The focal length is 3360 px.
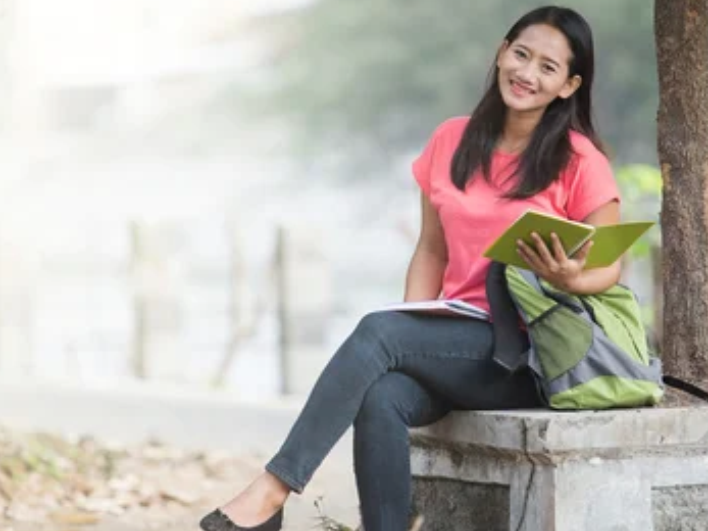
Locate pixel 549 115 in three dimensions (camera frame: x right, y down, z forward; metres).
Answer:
(0.56, -0.43, 9.68)

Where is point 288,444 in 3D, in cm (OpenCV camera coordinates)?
(-17, 48, 898)

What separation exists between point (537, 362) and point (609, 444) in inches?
12.3

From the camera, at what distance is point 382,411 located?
9012 mm

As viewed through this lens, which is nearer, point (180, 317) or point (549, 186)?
point (549, 186)

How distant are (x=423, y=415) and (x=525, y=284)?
575 millimetres

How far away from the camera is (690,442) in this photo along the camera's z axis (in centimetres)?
894

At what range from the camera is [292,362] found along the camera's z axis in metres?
25.8

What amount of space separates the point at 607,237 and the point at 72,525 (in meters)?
6.13

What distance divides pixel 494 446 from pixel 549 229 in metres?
0.66

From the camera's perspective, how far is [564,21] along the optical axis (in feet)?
31.7

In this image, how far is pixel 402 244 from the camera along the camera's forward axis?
5239 centimetres

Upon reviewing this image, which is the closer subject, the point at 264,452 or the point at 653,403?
the point at 653,403

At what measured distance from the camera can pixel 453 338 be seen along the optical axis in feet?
30.1

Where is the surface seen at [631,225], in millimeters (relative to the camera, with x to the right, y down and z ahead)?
(709, -102, 8603)

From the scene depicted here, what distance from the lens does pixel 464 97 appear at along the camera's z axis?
45017mm

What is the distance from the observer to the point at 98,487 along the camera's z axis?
631 inches

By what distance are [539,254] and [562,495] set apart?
635 millimetres

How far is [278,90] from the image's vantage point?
49939 millimetres

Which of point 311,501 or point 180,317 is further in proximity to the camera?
point 180,317

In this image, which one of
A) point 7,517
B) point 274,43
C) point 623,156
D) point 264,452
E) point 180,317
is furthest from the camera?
point 274,43

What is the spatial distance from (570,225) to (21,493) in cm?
703

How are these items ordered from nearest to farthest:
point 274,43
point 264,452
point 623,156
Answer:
point 264,452, point 623,156, point 274,43
